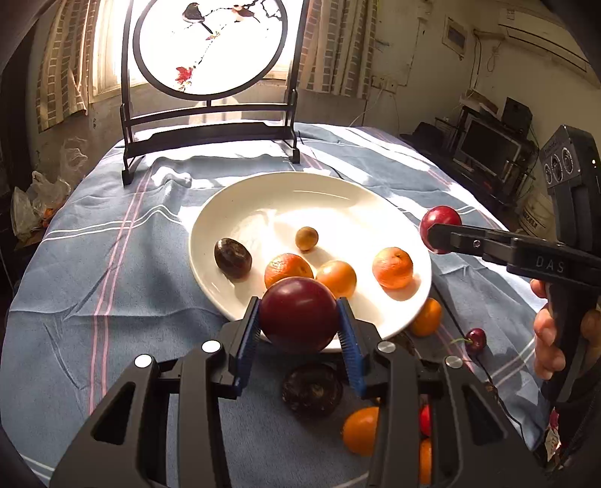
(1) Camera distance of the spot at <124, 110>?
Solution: approximately 0.283 metres
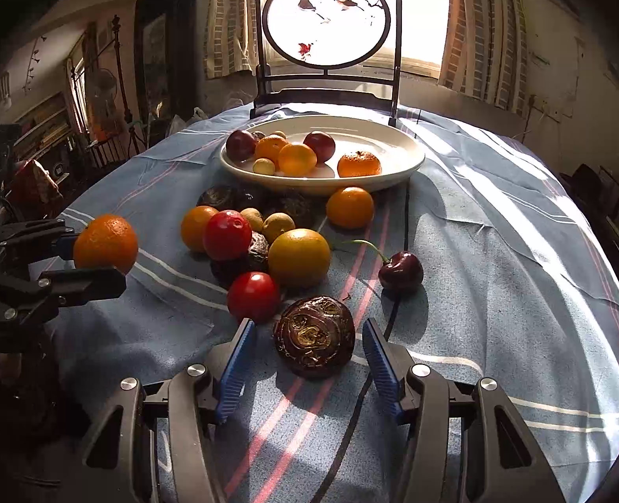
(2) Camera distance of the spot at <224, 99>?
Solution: approximately 1.220 metres
